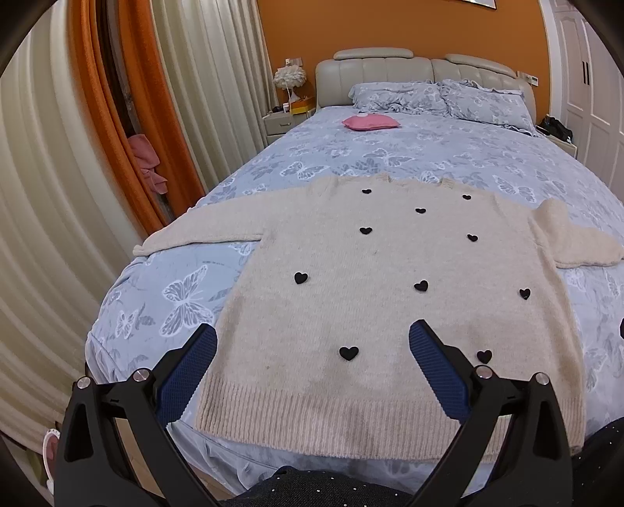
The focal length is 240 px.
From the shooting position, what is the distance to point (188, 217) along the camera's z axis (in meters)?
0.54

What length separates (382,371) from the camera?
0.705ft

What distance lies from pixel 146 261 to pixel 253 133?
1618mm

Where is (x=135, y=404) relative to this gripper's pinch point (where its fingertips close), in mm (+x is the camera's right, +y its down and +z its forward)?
(-51, 10, -85)

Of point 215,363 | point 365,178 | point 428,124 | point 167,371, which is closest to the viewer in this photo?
point 167,371

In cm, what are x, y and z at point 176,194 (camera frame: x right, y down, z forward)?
(-77.3, -33.5, 119.0)

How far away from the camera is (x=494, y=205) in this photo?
0.39 metres

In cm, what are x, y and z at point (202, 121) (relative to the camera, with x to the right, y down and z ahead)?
(-67.4, -82.0, 122.1)

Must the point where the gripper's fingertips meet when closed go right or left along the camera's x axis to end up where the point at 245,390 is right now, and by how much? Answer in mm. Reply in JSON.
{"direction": "left", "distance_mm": 69}

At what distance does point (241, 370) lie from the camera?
9.16 inches

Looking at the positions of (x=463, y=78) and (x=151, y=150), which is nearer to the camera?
(x=151, y=150)

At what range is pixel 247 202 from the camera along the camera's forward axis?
0.52 meters

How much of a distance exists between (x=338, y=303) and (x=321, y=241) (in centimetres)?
12.0

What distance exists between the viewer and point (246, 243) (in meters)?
0.42

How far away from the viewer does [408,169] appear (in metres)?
0.56

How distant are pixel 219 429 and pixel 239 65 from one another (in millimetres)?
2079

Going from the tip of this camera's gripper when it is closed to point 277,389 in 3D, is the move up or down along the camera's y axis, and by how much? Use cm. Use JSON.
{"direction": "down", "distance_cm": 10.3}

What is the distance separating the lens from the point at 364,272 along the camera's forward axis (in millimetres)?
314

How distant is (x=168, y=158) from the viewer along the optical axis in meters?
1.09

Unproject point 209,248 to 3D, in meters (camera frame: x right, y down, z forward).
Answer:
(-0.193, -0.009, 0.428)

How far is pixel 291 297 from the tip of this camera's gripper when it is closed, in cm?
17.4

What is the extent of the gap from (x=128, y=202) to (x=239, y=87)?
1.23 meters

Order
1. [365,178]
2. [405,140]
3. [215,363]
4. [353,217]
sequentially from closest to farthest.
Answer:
[215,363]
[353,217]
[365,178]
[405,140]

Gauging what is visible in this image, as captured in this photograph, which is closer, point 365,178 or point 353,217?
point 353,217

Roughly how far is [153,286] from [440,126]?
1.25m

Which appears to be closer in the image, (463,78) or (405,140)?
(405,140)

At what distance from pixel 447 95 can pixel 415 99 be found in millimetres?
223
